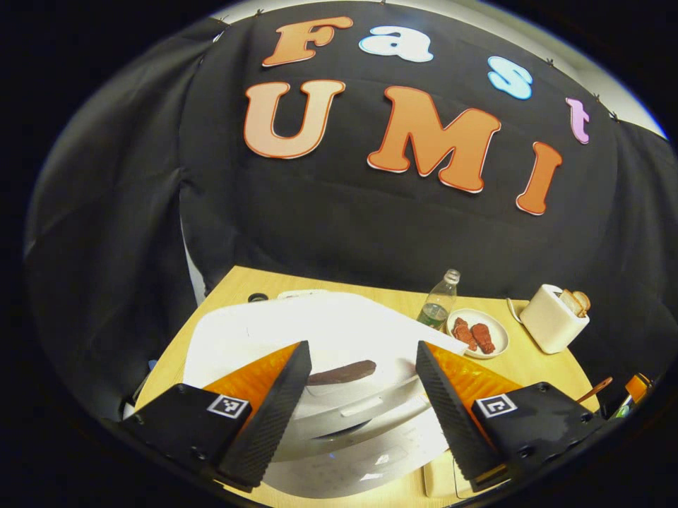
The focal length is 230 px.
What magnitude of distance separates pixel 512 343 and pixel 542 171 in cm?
65.8

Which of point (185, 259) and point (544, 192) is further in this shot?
point (185, 259)

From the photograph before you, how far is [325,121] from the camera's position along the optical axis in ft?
1.740

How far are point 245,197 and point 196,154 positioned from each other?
0.944 ft

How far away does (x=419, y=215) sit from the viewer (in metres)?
0.640

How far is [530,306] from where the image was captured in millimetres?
519

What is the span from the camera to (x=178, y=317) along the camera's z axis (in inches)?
31.25

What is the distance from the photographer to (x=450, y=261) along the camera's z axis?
27.65 inches

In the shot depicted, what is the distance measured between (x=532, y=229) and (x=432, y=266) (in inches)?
16.86

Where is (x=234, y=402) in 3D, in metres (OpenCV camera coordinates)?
(-0.045, 0.069, 0.067)

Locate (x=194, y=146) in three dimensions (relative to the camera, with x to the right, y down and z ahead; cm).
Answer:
(-52.8, -43.1, 59.7)

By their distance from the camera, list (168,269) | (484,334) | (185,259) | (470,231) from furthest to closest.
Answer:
(185,259) > (168,269) > (470,231) > (484,334)

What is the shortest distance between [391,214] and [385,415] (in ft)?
1.930

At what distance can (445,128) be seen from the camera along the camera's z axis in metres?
0.490

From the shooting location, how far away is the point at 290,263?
0.794 meters

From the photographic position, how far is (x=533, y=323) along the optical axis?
0.478m

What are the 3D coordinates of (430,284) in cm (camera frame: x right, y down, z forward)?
(32.9, 12.7, 76.0)

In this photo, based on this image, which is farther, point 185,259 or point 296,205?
point 185,259

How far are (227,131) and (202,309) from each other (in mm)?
637

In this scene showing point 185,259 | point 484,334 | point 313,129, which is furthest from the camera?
point 185,259

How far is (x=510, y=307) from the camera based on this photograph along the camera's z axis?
621mm

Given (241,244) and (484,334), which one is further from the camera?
(241,244)

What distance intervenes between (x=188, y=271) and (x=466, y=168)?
1149 mm
